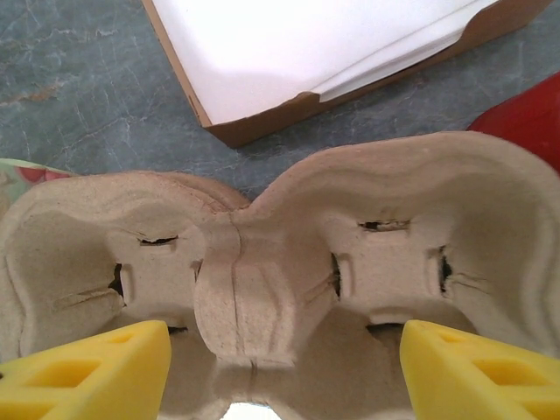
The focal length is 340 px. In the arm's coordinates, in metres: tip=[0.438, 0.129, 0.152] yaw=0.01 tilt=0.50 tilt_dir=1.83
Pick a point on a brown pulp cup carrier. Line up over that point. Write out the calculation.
Brown pulp cup carrier: pixel (292, 286)
Going straight down, the gripper lands at: (294, 312)
Gap right in the image ≈ -0.001 m
Gap up in the image ≈ 0.009 m
Image right, in the arm's axes = (cos(yaw), sin(yaw)) = (cos(0.01), sin(0.01)) = (1.000, 0.010)
Image up, in the arm's axes = (-sin(yaw), cos(yaw)) = (-0.010, 1.000)
Move = gap right * image right + gap up * image up = -0.001 * (1.000, 0.010) + 0.009 * (-0.010, 1.000) = (-0.001, 0.009) m
Target = tip + move = (0.438, 0.129) + (-0.001, 0.009) = (0.437, 0.138) m
Length of the move = sqrt((-0.001)^2 + 0.009^2) = 0.009 m
Lined up already (within 0.02 m)? 0.009 < 0.02, so yes
